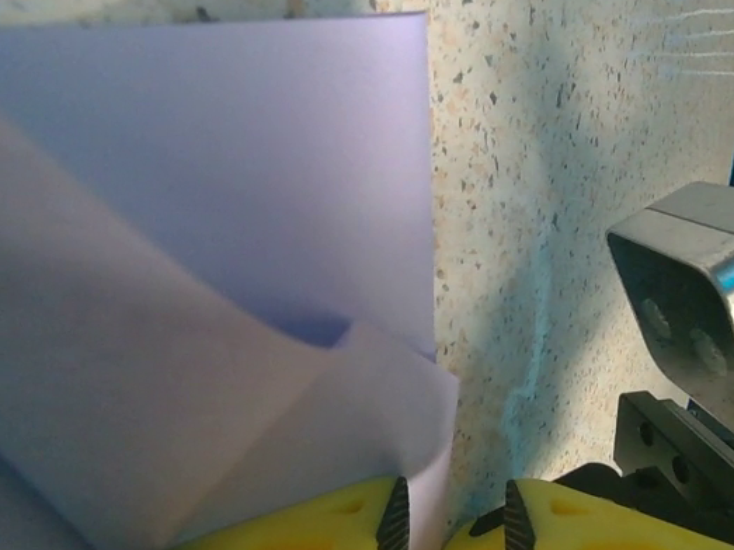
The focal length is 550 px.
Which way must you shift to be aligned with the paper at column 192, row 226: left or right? left
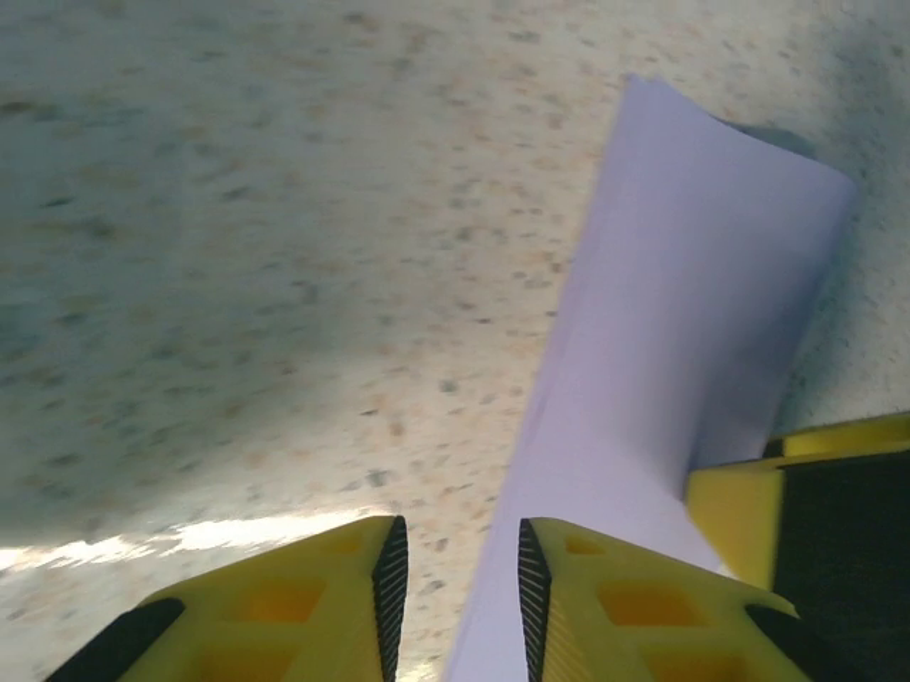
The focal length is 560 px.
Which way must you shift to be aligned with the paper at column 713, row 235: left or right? right
